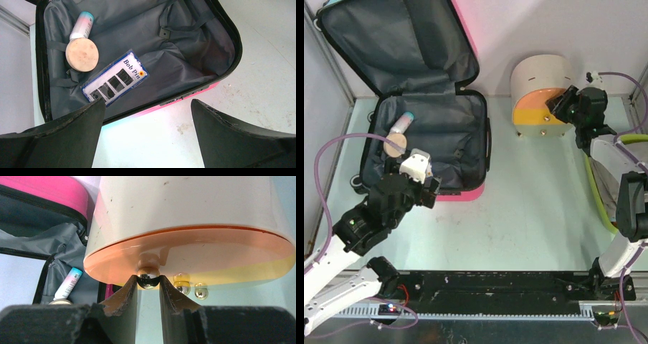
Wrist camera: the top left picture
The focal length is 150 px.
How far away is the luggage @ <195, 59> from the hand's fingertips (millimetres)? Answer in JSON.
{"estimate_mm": 257}
